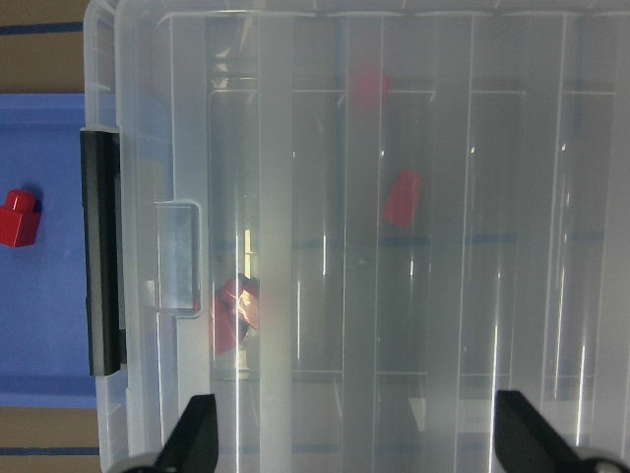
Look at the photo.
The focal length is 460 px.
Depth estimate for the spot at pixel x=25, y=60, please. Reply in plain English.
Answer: It's roughly 46.9cm from the lens.
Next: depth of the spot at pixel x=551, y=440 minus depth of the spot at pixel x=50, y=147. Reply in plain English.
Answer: -36.8cm, approximately.
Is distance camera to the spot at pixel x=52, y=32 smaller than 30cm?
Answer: no
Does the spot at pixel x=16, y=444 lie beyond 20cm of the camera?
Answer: yes
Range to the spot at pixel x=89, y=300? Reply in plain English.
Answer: It's 31.7cm away.
